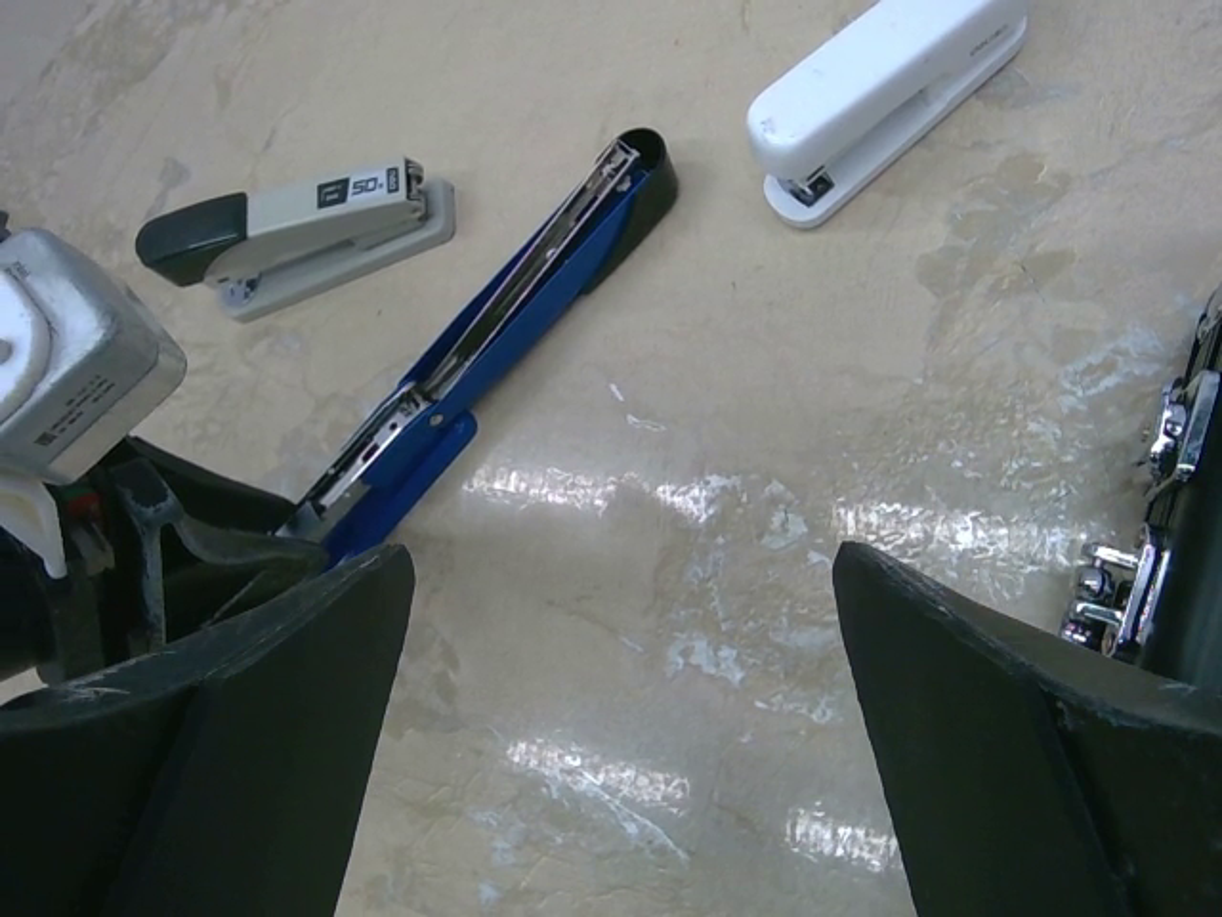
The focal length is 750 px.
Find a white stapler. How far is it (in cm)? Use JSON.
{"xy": [277, 247], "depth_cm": 35.4}
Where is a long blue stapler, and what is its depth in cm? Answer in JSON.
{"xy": [417, 430], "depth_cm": 31.6}
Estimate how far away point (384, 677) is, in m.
0.134
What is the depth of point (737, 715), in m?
0.262
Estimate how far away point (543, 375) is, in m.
0.322
